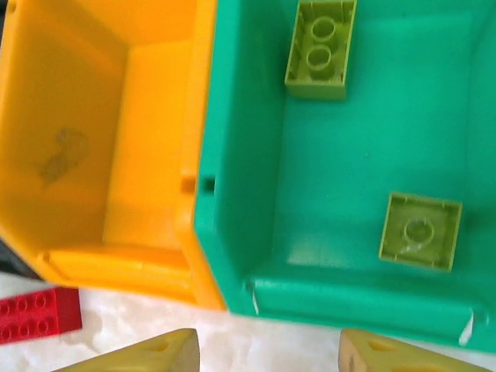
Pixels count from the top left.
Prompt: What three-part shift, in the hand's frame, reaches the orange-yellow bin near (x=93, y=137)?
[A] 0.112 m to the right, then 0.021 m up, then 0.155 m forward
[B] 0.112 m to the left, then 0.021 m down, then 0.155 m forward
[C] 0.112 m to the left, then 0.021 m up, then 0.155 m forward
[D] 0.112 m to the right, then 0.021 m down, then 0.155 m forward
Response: C

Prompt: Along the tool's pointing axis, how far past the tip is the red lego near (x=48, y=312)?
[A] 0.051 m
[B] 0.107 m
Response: B

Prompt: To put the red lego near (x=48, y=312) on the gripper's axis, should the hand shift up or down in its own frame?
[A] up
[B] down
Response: B

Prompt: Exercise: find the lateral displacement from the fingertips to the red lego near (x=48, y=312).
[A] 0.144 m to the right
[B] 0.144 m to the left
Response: B

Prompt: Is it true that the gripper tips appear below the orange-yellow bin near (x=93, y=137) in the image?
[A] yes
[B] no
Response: A

